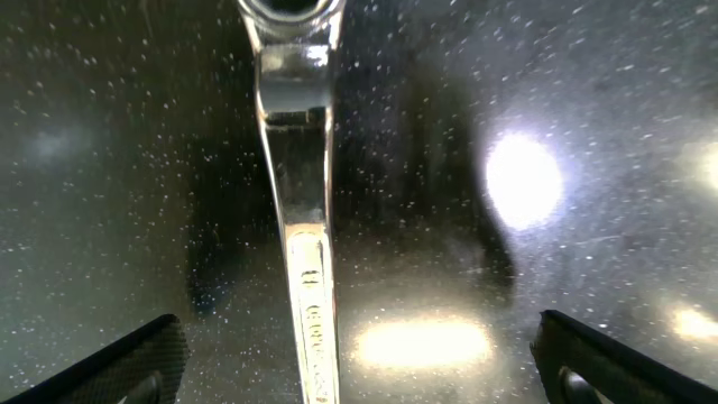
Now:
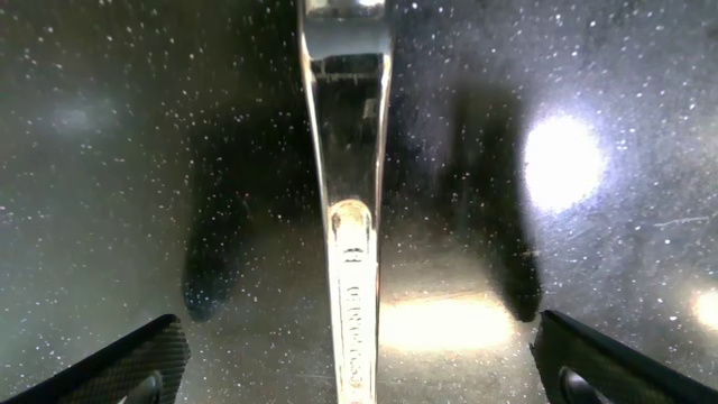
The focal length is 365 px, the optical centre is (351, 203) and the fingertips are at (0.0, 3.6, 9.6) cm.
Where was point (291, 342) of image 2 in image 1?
[260, 362]
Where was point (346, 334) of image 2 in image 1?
[309, 350]
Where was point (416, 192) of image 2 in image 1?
[368, 219]
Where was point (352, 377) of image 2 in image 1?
[318, 392]
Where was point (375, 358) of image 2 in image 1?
[337, 373]
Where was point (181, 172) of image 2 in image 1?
[156, 206]
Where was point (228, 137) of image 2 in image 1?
[198, 174]
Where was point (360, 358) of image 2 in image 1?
[324, 373]
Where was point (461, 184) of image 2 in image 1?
[407, 212]
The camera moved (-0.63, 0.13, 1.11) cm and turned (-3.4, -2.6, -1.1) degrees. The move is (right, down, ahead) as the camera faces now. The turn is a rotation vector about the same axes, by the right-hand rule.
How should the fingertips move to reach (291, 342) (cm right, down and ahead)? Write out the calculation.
Match in image 1: (260, 362)
Lens distortion: small
Corrected for the turn = (260, 362) rotated by (3.4, 2.6, 1.1) degrees = (277, 334)
Shift in x = 277 - 291 = -14 px
Pixels from centre = 277 - 351 = -74 px
Depth = (focal length · move right - pixels from centre · move ahead) / shift = (365 · (-0.63) - (-74) · 1.11) / (-14) = (-229.95 - (-82.14)) / (-14) = -147.81 / (-14) = 10.6 cm
Right of the camera = (x - centre x) · depth / focal length = (291 - 351) · 10.6 / 365 = -1.7 cm
Down from the camera = (y - centre y) · depth / focal length = (342 - 203) · 10.6 / 365 = 4.0 cm
From the fingertips = (right, down, depth) - fingertips = (-1.7, 4.0, 10.6) - (0.0, 3.6, 9.6) = (-1.7, 0.4, 1.0) cm
Between the fingers? maybe
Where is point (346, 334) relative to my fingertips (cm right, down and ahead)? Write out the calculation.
Match in image 1: (309, 350)
Lens distortion: small
Corrected for the turn = (309, 350) rotated by (3.4, 2.6, 1.1) degrees = (324, 324)
Shift in x = 324 - 346 = -22 px
Pixels from centre = 324 - 351 = -27 px
Depth = (focal length · move right - pixels from centre · move ahead) / shift = (365 · (-0.63) - (-27) · 1.11) / (-22) = (-229.95 - (-29.97)) / (-22) = -199.98 / (-22) = 9.1 cm
Right of the camera = (x - centre x) · depth / focal length = (346 - 351) · 9.1 / 365 = -0.1 cm
Down from the camera = (y - centre y) · depth / focal length = (334 - 203) · 9.1 / 365 = 3.3 cm
From the fingertips = (right, down, depth) - fingertips = (-0.1, 3.3, 9.1) - (0.0, 3.6, 9.6) = (-0.1, -0.3, -0.5) cm
Between the fingers? yes
